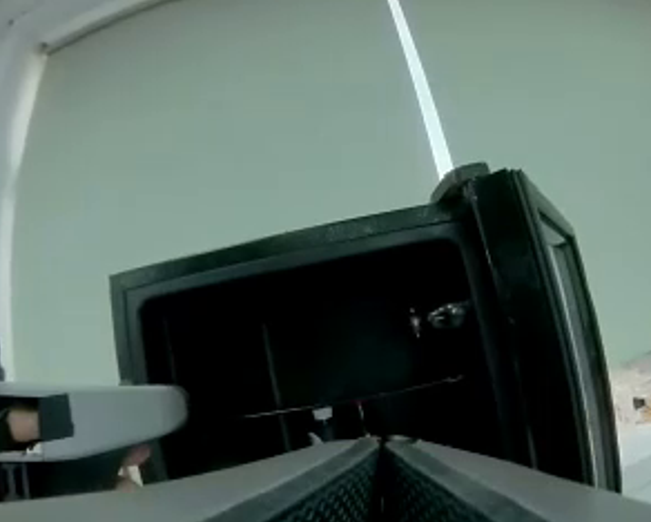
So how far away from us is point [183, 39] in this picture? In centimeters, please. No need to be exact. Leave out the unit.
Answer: 126
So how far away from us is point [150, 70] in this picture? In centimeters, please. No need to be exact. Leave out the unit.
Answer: 125
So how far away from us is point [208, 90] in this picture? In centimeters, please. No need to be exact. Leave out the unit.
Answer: 120
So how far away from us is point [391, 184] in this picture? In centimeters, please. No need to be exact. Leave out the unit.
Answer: 106
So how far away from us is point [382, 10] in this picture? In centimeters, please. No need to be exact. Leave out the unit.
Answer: 118
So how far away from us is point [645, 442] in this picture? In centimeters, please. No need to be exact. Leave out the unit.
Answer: 66
